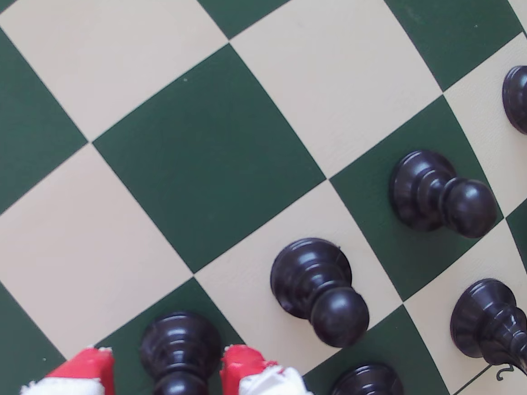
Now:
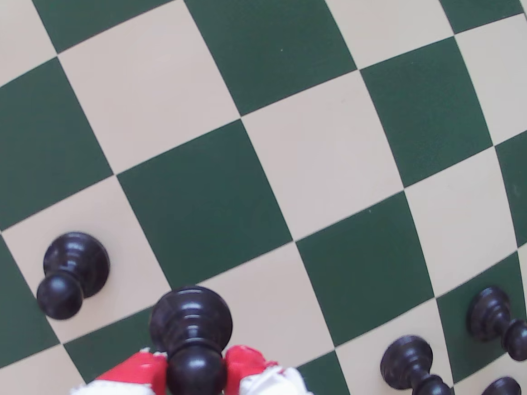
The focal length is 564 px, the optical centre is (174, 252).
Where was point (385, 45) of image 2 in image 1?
out of view
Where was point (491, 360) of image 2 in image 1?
[456, 258]
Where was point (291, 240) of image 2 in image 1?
[88, 141]
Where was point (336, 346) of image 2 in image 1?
[195, 271]
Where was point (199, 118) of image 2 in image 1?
out of view
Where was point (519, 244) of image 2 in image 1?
[445, 86]
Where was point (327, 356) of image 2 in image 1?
[185, 287]
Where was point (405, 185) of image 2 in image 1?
[229, 35]
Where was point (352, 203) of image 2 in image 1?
[157, 74]
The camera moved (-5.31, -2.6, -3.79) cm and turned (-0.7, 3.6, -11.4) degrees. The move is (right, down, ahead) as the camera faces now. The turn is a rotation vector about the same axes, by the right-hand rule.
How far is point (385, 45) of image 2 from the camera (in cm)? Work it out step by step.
Match in image 1: out of view, so can't triangulate
Depth ≈ 13.8 cm
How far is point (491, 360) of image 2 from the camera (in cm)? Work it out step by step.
Match in image 1: (456, 258)
Lens distortion: too large to triangulate
Depth ≈ 16.7 cm
